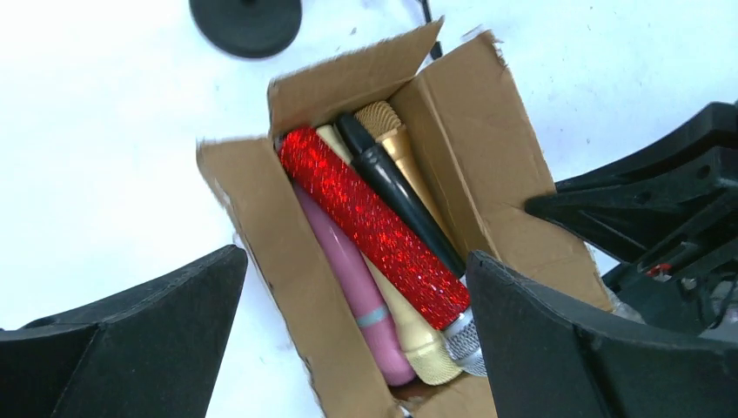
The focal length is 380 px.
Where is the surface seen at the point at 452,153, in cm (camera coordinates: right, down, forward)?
(6.6, -4.7, 29.3)

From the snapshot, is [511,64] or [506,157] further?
[511,64]

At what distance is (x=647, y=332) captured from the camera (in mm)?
72

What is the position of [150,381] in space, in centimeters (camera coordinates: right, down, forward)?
(-5.0, 3.9, 8.7)

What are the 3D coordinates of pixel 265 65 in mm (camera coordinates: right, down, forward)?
(-106, -154, 392)

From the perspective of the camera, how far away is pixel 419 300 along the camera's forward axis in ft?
0.900

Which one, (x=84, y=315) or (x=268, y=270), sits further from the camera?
(x=268, y=270)

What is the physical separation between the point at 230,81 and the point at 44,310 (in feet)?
0.895

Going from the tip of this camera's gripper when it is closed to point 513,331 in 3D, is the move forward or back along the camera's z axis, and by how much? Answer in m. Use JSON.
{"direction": "back", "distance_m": 0.049}

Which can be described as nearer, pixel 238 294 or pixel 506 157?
pixel 238 294

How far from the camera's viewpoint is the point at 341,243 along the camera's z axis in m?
0.288

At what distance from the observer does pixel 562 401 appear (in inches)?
2.94

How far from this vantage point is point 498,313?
112mm

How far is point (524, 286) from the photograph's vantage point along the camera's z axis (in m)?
0.101

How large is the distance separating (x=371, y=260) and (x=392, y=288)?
0.088ft

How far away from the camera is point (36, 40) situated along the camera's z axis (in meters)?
0.335

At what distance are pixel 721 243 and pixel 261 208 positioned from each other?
0.853 ft

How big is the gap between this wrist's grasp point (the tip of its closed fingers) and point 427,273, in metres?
0.135

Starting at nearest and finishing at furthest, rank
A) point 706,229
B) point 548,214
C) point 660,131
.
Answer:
1. point 706,229
2. point 548,214
3. point 660,131

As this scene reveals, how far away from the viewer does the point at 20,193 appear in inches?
13.05

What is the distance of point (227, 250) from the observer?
135 mm

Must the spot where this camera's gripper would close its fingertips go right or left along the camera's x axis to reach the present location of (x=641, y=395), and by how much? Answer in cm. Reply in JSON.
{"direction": "right", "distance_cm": 4.6}

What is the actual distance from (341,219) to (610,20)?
0.517 m

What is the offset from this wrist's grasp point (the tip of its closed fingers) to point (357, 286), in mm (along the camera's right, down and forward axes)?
(-2, 38, 139)

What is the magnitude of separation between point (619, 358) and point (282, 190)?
0.217 m

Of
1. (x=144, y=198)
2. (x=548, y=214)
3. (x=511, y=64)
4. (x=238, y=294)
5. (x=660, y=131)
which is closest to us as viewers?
(x=238, y=294)

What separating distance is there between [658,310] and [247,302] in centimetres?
57.0
